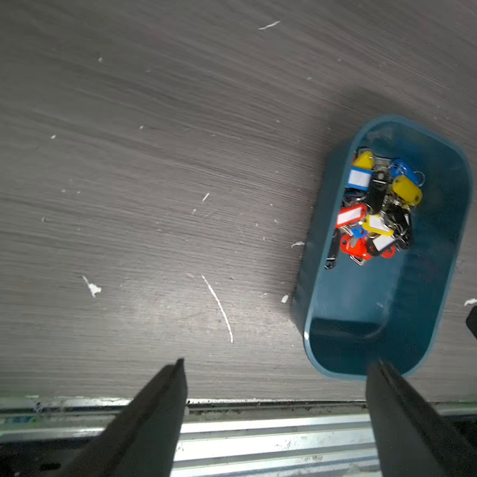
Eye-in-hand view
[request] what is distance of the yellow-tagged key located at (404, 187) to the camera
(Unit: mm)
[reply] 329
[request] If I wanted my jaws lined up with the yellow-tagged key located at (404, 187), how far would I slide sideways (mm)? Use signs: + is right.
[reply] 166
